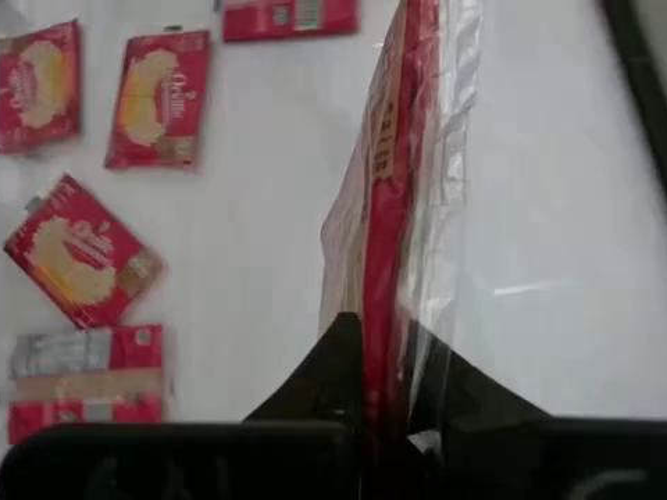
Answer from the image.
extra camera distance the spot at (223, 229) compared to the spot at (505, 324) (centimetres) = 6.1
the bag at (393, 209) camera distance (centimetres) = 8.6
distance from camera to the spot at (528, 50) (centimetres) = 44.4
